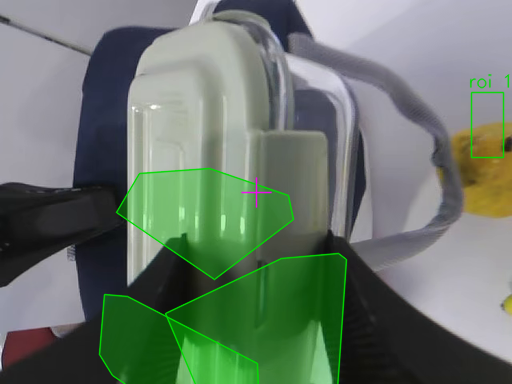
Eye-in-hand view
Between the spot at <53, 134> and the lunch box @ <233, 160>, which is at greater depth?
Comparing the lunch box @ <233, 160> and the spot at <53, 134>, the more distant object is the spot at <53, 134>.
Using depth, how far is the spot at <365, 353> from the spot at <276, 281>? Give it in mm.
The segment joining the spot at <365, 353> and the spot at <276, 281> has a length of 31 mm.
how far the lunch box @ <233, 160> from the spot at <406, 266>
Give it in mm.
The distance separating the lunch box @ <233, 160> and the spot at <406, 266> is roughly 302 mm.
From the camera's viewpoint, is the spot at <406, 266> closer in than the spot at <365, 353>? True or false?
False.
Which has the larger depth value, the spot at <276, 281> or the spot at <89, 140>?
Of the spot at <276, 281> and the spot at <89, 140>, the more distant from the viewpoint is the spot at <89, 140>.
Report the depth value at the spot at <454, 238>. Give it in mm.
From the viewpoint of this photo, the spot at <454, 238> is 331 mm away.
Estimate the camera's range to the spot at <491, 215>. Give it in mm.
Looking through the camera, the spot at <491, 215> is about 288 mm away.
